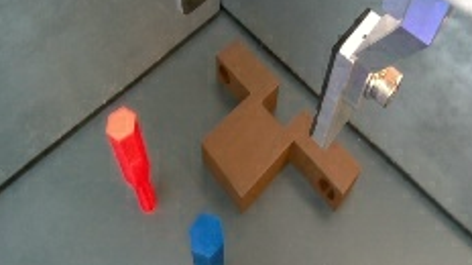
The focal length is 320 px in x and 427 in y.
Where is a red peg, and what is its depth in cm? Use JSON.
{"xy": [133, 157], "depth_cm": 24.6}
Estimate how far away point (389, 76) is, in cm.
11.7
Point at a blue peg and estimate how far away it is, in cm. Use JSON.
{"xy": [208, 259], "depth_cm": 19.0}
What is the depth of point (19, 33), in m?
0.315
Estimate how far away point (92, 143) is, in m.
0.345
